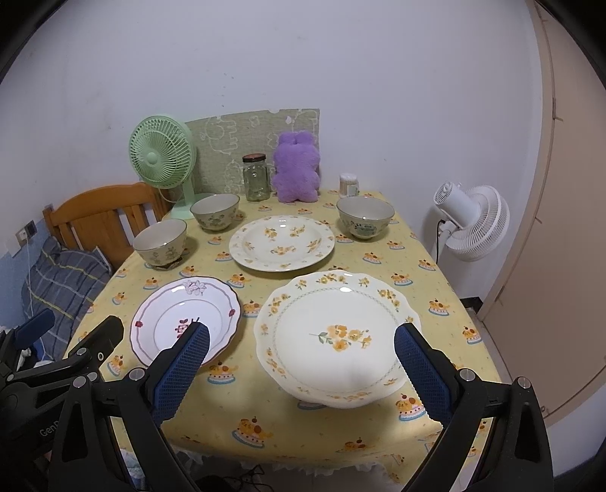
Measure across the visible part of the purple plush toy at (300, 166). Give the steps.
Real size ≈ 12.9 cm
Edge pixels: (274, 166), (318, 166)
Apparent size = 318 - 274 = 44 px
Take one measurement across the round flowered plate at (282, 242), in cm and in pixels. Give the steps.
Real size ≈ 20.3 cm
Edge pixels: (228, 245), (335, 242)
Apparent size = sqrt((335 - 228)^2 + (245 - 242)^2) = 107 px
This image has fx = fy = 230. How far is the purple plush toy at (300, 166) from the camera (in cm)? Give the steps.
Depth = focal length * real size / apparent size = 230 * 12.9 / 44 = 67.4 cm
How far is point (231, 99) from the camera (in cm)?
58.2
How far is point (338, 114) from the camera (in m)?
0.625
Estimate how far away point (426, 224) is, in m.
0.852
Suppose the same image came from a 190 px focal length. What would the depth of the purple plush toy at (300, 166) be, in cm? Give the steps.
Depth = focal length * real size / apparent size = 190 * 12.9 / 44 = 55.7 cm
